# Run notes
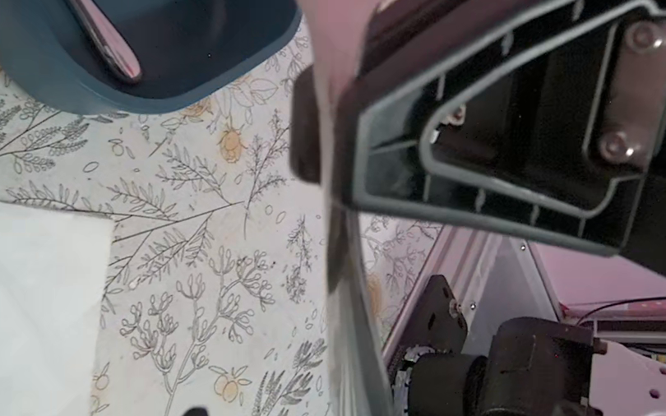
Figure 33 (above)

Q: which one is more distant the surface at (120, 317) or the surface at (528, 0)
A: The surface at (120, 317)
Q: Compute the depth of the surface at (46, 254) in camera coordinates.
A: 10.5 inches
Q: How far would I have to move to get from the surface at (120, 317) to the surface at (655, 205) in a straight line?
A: 10.1 inches
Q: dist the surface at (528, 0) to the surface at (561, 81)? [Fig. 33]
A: 1.2 inches
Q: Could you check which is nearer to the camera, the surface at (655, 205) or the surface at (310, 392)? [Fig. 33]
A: The surface at (655, 205)
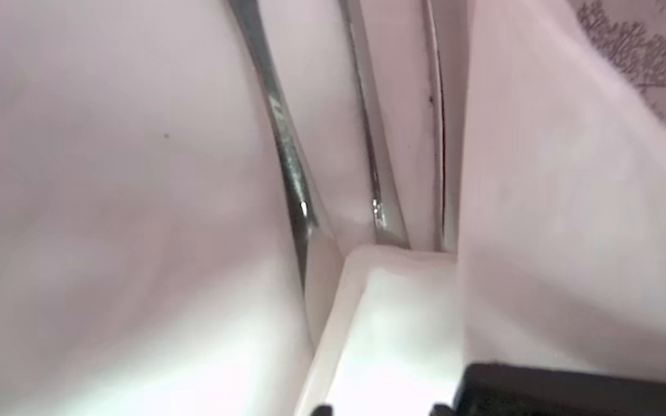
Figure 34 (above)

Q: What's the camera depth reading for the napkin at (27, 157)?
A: 4.4 inches
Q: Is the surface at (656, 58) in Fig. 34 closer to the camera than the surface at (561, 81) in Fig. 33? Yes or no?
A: No
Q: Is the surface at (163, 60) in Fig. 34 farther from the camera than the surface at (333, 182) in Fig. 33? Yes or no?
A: Yes
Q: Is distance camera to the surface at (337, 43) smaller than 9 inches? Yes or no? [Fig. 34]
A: Yes
